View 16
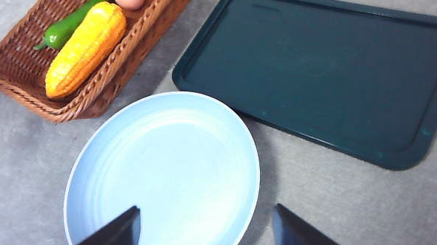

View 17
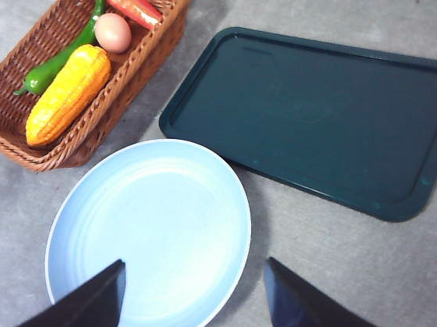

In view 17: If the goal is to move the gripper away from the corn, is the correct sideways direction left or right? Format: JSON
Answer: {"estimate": "right"}
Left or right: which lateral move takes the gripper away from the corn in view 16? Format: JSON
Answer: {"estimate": "right"}
